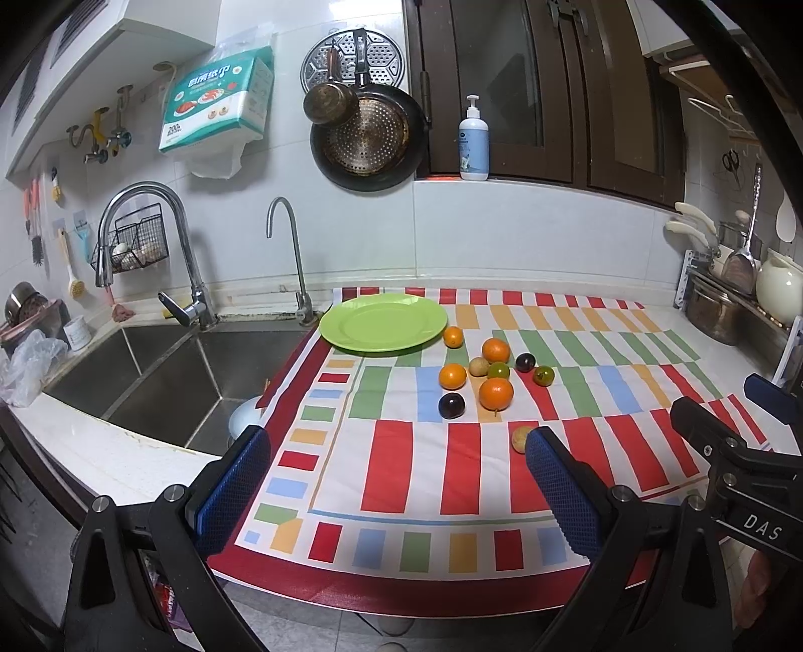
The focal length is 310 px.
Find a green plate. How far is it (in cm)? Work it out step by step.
Position in the image: (372, 322)
Edges: (319, 322), (446, 322)
Apparent size = 446 − 319 = 127 px
Real size ≈ 21.6 cm
Depth = focal length × real size ÷ apparent size = 310 × 21.6 ÷ 127 = 52.7 cm
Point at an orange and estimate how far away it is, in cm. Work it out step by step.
Position in the image: (497, 390)
Edges: (495, 377), (495, 411)
Apparent size = 411 − 377 = 34 px
Real size ≈ 3.8 cm
Depth = focal length × real size ÷ apparent size = 310 × 3.8 ÷ 34 = 34.6 cm
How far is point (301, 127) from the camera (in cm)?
49.6
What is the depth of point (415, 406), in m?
0.356
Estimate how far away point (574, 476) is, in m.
0.073
